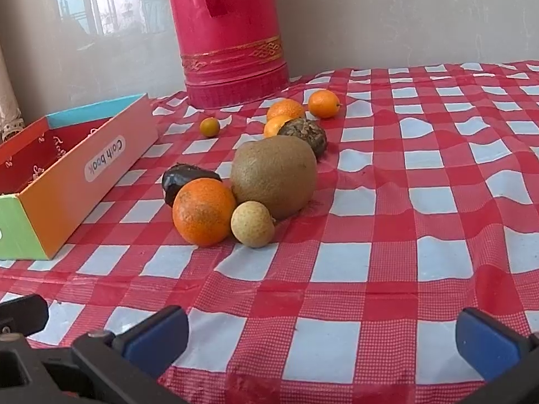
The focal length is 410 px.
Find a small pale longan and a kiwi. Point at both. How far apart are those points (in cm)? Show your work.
Small pale longan: at (252, 223), depth ≈ 23.7 cm
Kiwi: at (273, 173), depth ≈ 25.3 cm
Difference in the image plane ≈ 3.2 cm
Depth difference = 25.3 - 23.7 = 1.6 cm
Distance = √(difference in the image plane² + depth difference²) = √(3.2² + 1.6²) = 3.6 cm
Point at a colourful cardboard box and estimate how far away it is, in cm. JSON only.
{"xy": [18, 205], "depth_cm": 23.2}
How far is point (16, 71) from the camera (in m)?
0.674
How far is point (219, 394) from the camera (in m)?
0.161
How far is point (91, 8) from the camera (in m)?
0.606
